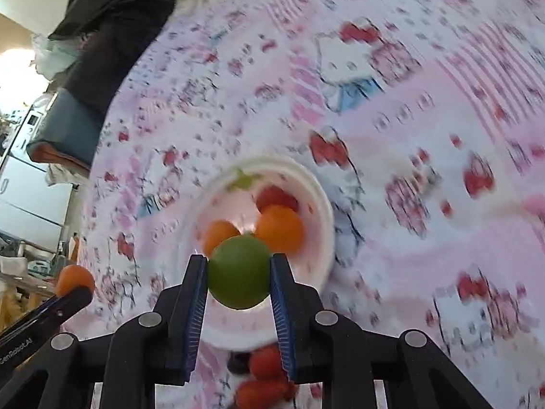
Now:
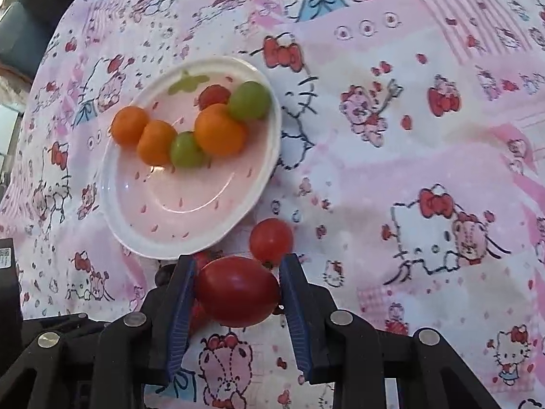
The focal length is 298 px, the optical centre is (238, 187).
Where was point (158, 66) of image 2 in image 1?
[213, 162]
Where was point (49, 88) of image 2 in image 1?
[107, 177]
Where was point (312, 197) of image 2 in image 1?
[365, 289]
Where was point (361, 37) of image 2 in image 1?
[399, 126]
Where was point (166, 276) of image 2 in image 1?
[238, 363]
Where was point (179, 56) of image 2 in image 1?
[231, 151]
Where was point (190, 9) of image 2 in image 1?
[234, 99]
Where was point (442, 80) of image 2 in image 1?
[476, 159]
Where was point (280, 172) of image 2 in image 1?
[336, 269]
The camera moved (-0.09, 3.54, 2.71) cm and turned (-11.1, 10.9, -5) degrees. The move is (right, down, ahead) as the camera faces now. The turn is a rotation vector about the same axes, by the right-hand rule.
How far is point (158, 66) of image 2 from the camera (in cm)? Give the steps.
Match in image 1: (213, 162)
Lens distortion: too large to triangulate
Depth by eye ≈ 33.1 cm
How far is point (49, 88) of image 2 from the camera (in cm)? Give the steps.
Match in image 1: (107, 177)
Lens distortion: too large to triangulate
Depth by eye ≈ 42.8 cm
